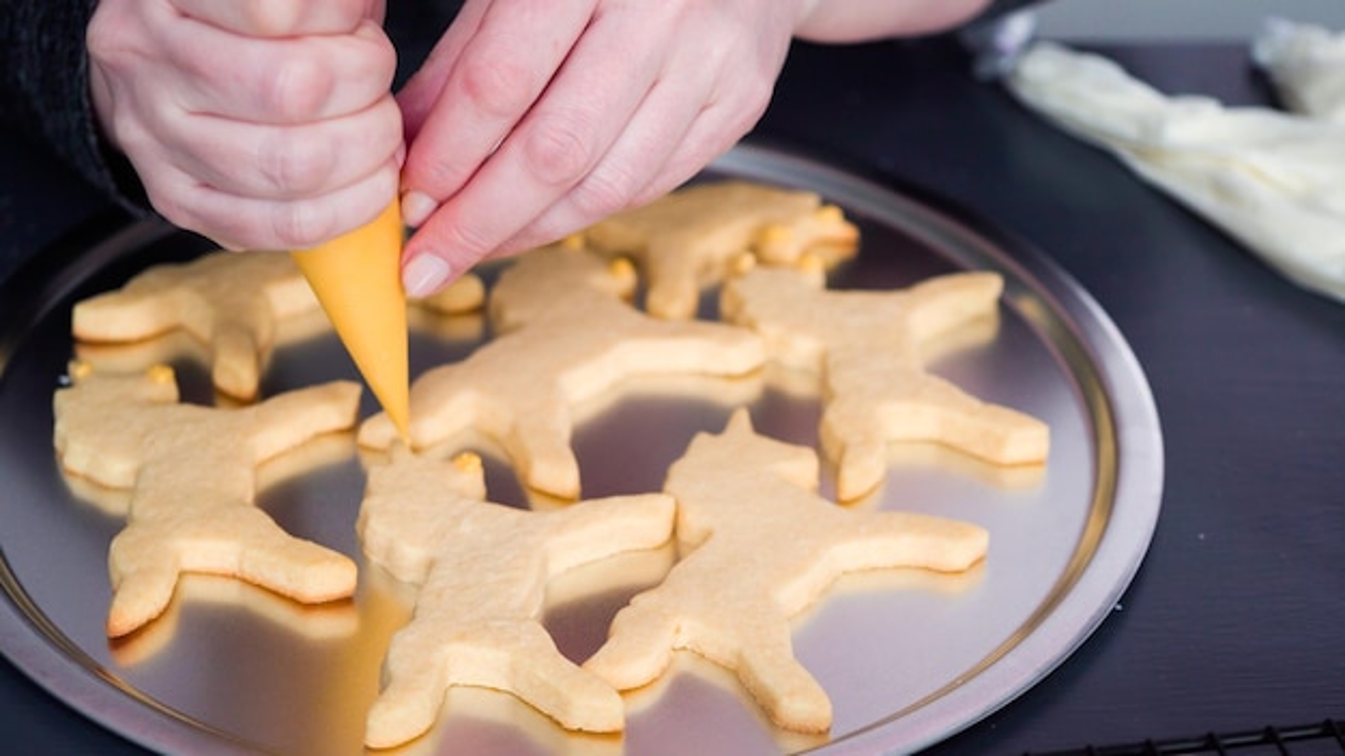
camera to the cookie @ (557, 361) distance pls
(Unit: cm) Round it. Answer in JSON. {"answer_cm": 76}
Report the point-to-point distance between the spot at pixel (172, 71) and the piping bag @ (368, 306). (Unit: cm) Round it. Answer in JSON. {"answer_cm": 9}
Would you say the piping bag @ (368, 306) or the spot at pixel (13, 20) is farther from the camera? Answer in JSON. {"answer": "spot at pixel (13, 20)"}
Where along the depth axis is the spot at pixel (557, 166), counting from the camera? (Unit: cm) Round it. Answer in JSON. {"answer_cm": 68}
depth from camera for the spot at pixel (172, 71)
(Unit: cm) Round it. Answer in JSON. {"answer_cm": 65}
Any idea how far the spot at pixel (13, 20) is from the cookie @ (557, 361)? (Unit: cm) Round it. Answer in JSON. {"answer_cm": 20}
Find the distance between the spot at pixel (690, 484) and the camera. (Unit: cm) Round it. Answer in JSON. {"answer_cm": 71}
